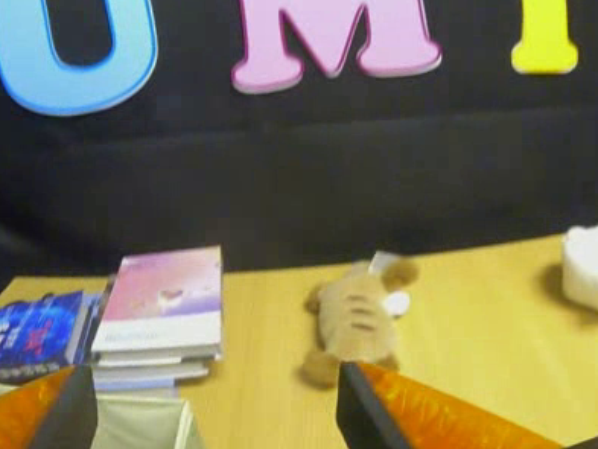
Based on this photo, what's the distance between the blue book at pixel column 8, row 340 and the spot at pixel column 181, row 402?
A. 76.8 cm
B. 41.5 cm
B
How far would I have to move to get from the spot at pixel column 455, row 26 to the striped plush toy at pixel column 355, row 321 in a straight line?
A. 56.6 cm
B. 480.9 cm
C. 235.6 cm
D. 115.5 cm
A
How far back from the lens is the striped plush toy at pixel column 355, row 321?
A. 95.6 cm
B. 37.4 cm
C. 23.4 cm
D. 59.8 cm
D
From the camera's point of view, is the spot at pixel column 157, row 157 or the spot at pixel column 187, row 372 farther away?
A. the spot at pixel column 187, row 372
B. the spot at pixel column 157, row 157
B
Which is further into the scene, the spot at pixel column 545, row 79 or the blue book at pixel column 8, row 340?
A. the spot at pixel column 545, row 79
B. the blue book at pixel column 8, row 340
A
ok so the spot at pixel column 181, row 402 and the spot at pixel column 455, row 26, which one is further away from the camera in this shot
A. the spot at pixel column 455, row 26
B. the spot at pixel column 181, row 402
A
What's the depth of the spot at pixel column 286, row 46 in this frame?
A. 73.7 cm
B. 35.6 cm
A
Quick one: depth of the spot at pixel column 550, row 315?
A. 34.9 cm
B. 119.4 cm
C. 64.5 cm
C
